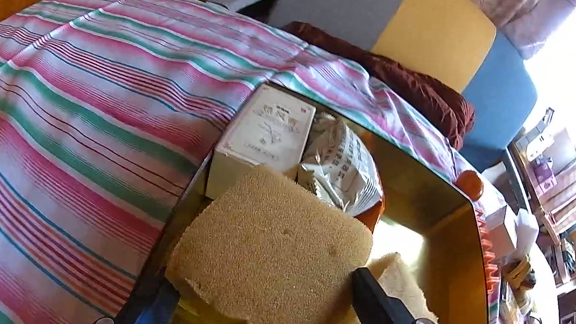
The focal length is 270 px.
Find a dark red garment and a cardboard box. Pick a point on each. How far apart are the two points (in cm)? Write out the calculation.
Dark red garment: pixel (445, 109), depth ≈ 51.9 cm
Cardboard box: pixel (268, 132), depth ≈ 17.1 cm
Difference in the image plane ≈ 48.3 cm
Depth difference = 51.9 - 17.1 = 34.8 cm
Distance = sqrt(difference in the image plane^2 + depth difference^2) = sqrt(48.3^2 + 34.8^2) = 59.5 cm
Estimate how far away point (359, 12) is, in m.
0.68
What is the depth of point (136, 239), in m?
0.16
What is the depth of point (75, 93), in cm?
19.4
